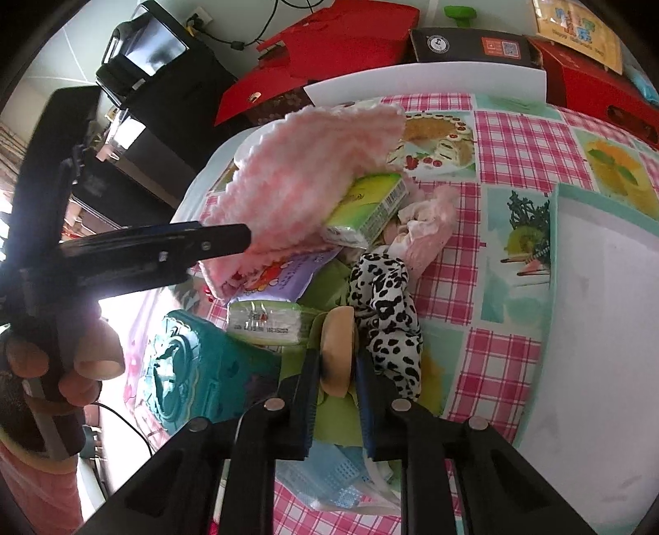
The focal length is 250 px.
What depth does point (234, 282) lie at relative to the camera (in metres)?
0.201

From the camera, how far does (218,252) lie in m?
0.131

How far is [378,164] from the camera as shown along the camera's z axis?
0.563ft

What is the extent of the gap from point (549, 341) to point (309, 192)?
0.187 metres

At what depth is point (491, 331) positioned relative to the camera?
0.448 feet

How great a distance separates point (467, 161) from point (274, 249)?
19.0 cm

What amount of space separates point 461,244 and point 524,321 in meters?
0.072

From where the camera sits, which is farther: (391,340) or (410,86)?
(410,86)

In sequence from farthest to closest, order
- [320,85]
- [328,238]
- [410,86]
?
[320,85] > [410,86] > [328,238]

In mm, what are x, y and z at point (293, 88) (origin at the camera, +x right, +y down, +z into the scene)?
(-77, -385, 365)

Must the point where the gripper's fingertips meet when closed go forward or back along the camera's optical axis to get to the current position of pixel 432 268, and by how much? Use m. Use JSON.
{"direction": "forward", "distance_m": 0.041}

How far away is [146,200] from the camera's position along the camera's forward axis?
0.541 meters

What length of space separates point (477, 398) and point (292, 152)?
0.193 meters

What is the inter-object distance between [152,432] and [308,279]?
0.309 metres

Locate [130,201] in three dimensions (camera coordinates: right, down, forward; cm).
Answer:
(-56.2, -24.3, 49.7)

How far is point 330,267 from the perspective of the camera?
7.44 inches

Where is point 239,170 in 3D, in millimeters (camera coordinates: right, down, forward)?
(-62, -78, 144)

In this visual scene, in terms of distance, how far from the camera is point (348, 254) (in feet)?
0.617

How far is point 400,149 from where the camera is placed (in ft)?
0.750

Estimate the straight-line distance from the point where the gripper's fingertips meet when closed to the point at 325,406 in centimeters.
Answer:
3.5

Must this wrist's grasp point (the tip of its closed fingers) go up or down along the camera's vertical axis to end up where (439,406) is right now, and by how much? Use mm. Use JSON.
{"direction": "down", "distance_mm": 35}

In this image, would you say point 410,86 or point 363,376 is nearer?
point 363,376

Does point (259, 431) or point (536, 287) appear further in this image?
point (536, 287)

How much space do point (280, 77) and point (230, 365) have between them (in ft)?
1.808

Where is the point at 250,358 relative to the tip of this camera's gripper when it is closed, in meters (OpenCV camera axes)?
(-0.052, 0.005, 0.014)

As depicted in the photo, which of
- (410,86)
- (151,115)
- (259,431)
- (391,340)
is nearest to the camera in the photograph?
(259,431)

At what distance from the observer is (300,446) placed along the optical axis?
0.063m
